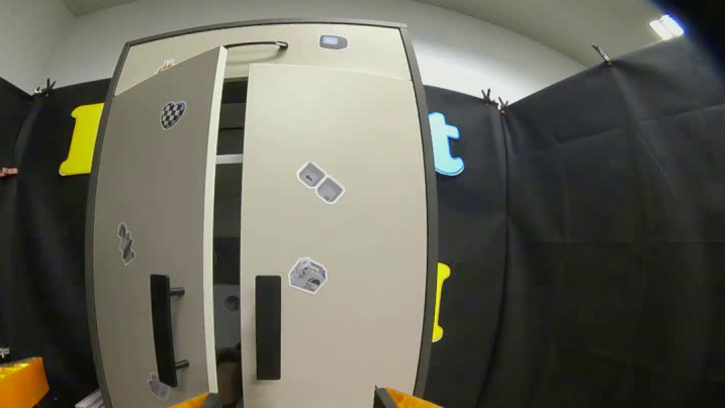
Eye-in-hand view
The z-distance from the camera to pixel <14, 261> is 0.564 m.
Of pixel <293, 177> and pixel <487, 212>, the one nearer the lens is pixel <293, 177>.
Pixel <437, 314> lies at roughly 1.145 m from the camera.
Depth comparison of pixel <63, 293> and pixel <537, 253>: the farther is pixel <537, 253>.
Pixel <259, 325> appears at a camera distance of 0.321 m.
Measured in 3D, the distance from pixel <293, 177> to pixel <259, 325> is 0.203 m.
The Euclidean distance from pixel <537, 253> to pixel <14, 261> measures 1.887 m.
